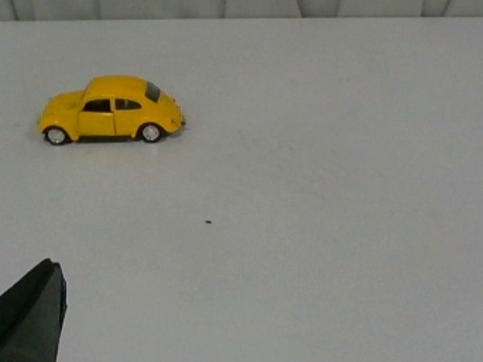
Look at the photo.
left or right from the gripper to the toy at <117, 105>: Left
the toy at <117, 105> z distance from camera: 46 centimetres
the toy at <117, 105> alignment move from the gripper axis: Left 9 centimetres, down 14 centimetres
